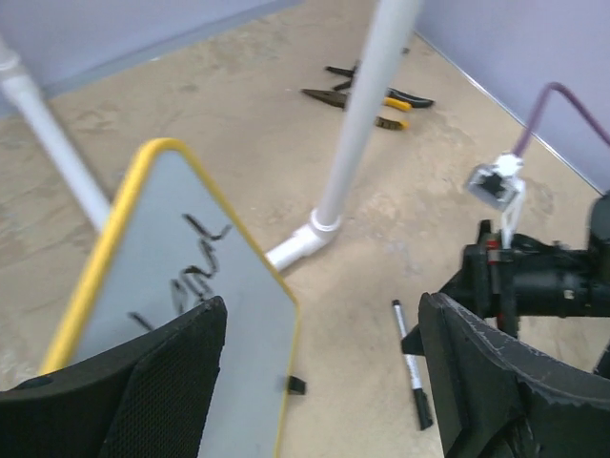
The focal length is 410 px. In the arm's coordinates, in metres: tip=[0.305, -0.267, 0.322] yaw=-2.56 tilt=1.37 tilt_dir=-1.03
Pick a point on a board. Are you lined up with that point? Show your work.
Board: at (175, 255)
Going straight down, the gripper lands at: (281, 402)
Offset right in the picture ≈ -0.071 m
Offset up in the picture ≈ 0.042 m
Picture right, in the arm's axes = (cos(yaw), sin(yaw)) = (cos(-2.56), sin(-2.56)) = (-0.836, -0.549)
Picture up, in the arm's axes = (-sin(yaw), cos(yaw)) = (0.549, -0.836)
Move = offset right * picture right + offset up * picture up = -0.071 * (-0.836, -0.549) + 0.042 * (0.549, -0.836) = (0.082, 0.004) m
Goal = tip + move = (0.305, -0.267) + (0.082, 0.004) = (0.387, -0.263) m
Distance to move = sqrt(0.082^2 + 0.004^2) = 0.082 m
Lined up (within 0.02 m)? 0.082 >= 0.02, so no
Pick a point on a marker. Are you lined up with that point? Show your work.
Marker: at (420, 398)
Going straight down, the gripper lands at: (281, 402)
Offset right in the picture ≈ 0.150 m
Offset up in the picture ≈ 0.012 m
Picture right, in the arm's axes = (cos(yaw), sin(yaw)) = (cos(-2.56), sin(-2.56)) = (-0.836, -0.549)
Picture up, in the arm's axes = (-sin(yaw), cos(yaw)) = (0.549, -0.836)
Move = offset right * picture right + offset up * picture up = 0.150 * (-0.836, -0.549) + 0.012 * (0.549, -0.836) = (-0.119, -0.092) m
Goal = tip + move = (0.305, -0.267) + (-0.119, -0.092) = (0.186, -0.359) m
Distance to move = sqrt((-0.119)^2 + (-0.092)^2) = 0.150 m
Lined up (within 0.02 m)? 0.150 >= 0.02, so no
